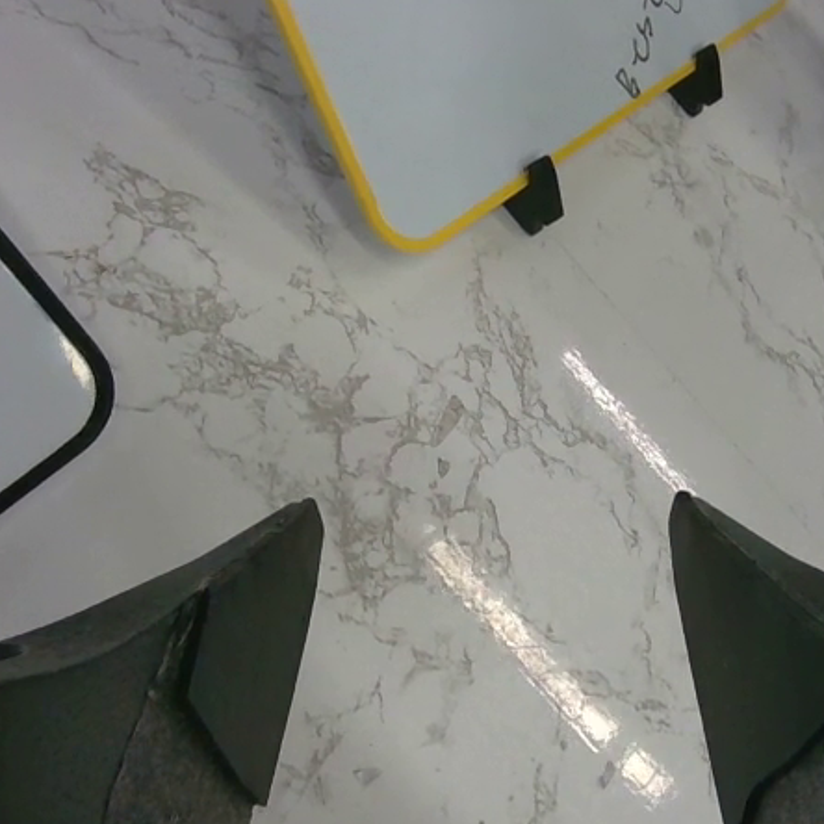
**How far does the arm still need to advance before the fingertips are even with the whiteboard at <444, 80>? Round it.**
22 centimeters

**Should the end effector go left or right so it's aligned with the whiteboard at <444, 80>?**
left

